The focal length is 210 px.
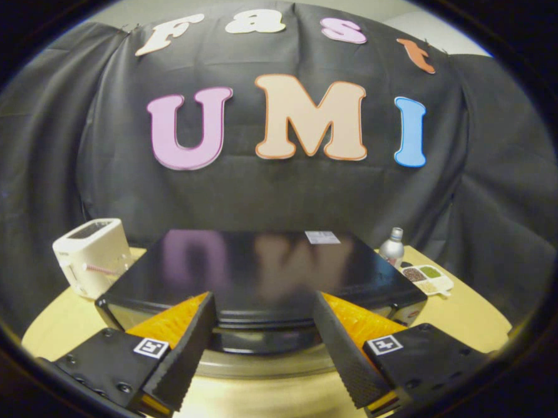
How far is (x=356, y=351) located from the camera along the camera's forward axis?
0.063 meters

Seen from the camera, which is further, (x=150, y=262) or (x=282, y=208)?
(x=282, y=208)

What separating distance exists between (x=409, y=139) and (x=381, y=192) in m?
0.263

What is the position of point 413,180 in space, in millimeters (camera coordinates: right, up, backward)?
(505, 127, -643)

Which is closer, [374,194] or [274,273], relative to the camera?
[274,273]

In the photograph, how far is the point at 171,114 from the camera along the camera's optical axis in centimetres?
52.7

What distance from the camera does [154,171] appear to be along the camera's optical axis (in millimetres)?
579

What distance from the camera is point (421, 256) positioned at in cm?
60.4

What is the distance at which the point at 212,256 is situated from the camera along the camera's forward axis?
0.754ft

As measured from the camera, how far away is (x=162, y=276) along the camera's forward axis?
0.175 meters

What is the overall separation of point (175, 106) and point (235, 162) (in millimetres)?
307

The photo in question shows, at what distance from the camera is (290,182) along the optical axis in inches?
24.20

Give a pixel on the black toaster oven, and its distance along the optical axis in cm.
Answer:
(257, 271), 20.7 cm

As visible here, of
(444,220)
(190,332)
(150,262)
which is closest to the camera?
(190,332)

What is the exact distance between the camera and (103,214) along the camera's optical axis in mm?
597

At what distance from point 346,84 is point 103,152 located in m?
0.907

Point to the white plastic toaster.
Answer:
(91,256)

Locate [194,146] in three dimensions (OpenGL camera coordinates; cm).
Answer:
(-25.6, 22.2, -56.6)

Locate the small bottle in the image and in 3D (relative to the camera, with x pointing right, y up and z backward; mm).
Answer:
(392,246), at (250, -92, -393)

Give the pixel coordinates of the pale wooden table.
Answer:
[464, 315]

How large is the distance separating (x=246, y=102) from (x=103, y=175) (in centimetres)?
61.0
